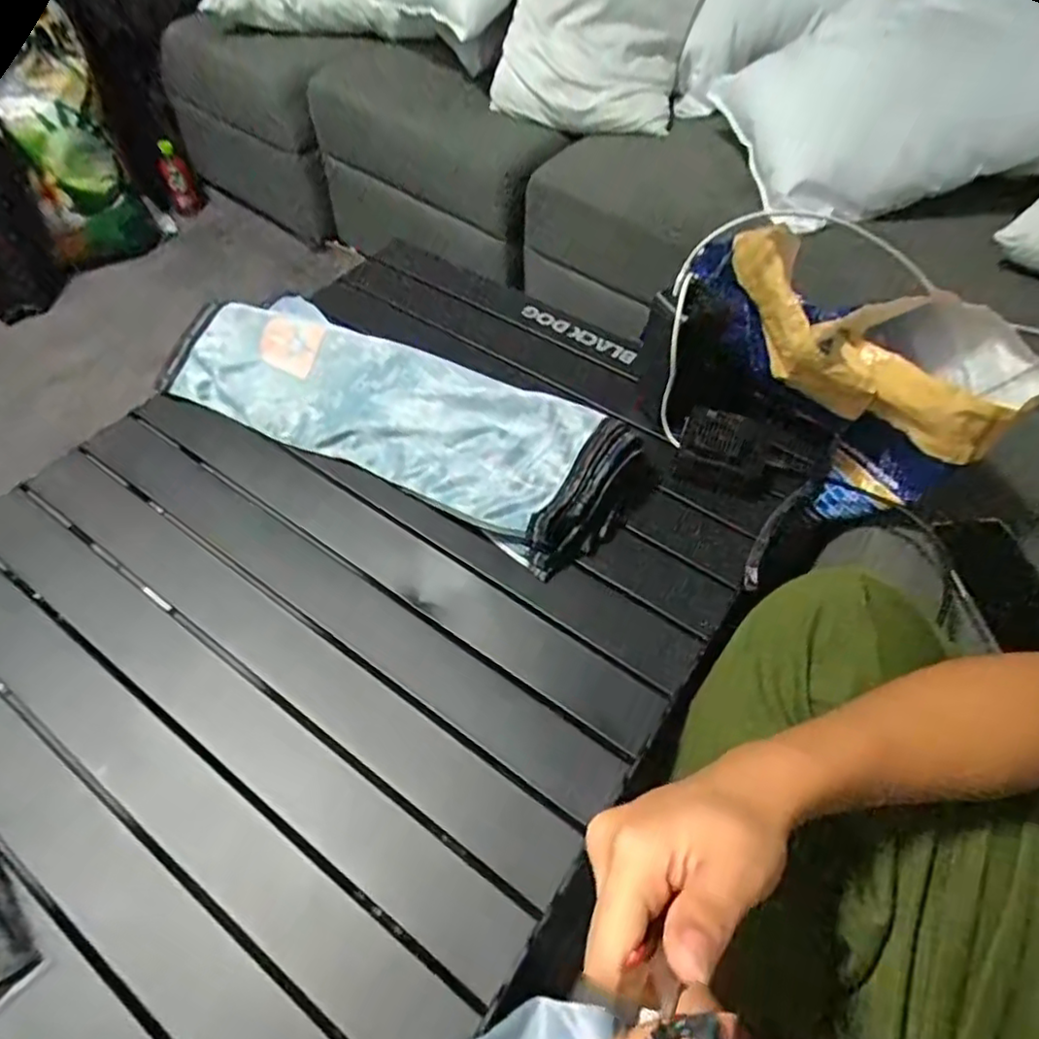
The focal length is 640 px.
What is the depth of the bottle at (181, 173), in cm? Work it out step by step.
Edges: (160, 138), (194, 215)
Real size ≈ 20.8 cm
Size in the image = √((194 - 160)² + (215 - 138)²) = 84 px
Distance = focal length · real size / size in the image = 640 · 20.8 / 84 = 158.5 cm
